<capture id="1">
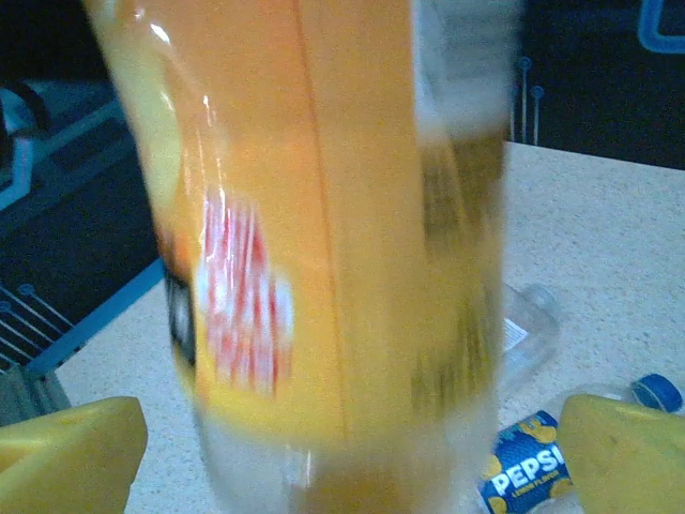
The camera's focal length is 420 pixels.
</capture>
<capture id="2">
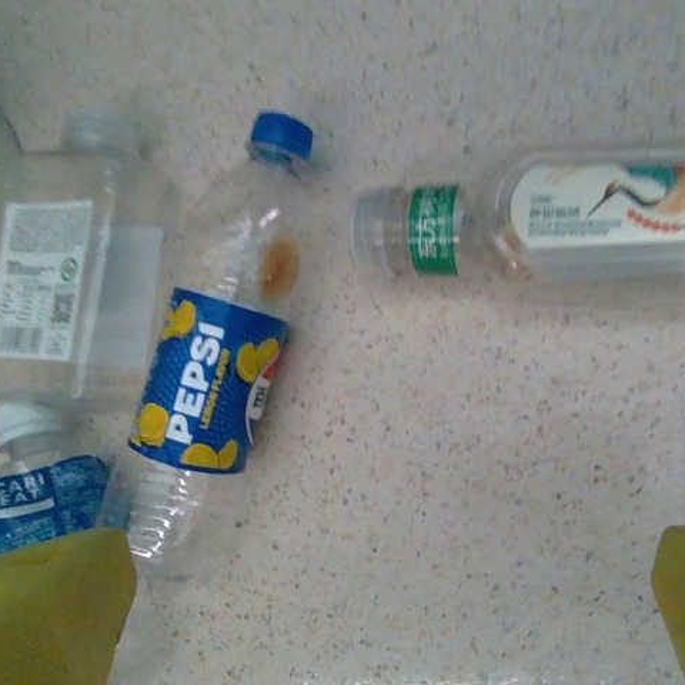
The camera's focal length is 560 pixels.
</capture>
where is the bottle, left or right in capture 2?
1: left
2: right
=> 1
